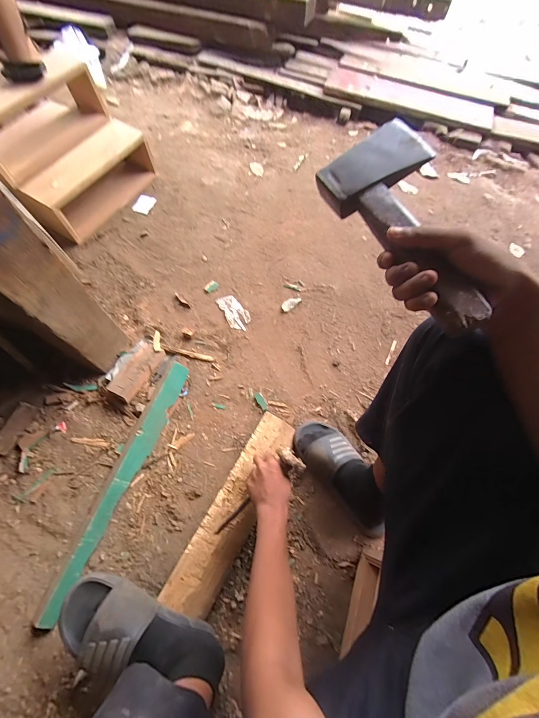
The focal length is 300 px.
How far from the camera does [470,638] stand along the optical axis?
270 mm

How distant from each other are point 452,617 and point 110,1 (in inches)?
94.53

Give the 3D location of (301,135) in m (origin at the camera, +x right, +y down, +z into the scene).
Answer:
(0.137, -0.970, 1.282)

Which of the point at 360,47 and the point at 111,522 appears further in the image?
the point at 360,47

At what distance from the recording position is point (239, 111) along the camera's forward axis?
133.1 cm

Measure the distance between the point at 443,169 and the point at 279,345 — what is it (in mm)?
1006

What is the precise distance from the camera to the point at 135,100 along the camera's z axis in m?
1.32

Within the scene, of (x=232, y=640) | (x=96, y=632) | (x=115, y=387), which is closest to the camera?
(x=96, y=632)

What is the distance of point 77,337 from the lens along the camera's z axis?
2.119 feet

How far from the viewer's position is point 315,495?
2.188ft

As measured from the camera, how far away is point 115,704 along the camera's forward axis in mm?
331

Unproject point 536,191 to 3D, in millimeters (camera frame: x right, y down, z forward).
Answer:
(1020, -638, 1128)

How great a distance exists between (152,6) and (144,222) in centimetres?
121.5

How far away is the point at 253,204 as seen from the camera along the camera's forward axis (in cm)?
107.3

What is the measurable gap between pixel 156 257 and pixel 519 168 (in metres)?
1.46

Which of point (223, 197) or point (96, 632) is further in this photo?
point (223, 197)

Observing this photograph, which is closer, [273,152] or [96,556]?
[96,556]

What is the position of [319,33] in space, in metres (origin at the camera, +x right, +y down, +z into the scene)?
(0.231, -1.521, 1.380)

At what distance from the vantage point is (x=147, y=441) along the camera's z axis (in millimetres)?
699

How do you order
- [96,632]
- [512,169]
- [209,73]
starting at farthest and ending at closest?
1. [209,73]
2. [512,169]
3. [96,632]

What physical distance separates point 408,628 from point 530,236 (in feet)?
4.04

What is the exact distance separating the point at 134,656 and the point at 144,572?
0.550 ft

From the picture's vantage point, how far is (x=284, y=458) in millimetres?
577
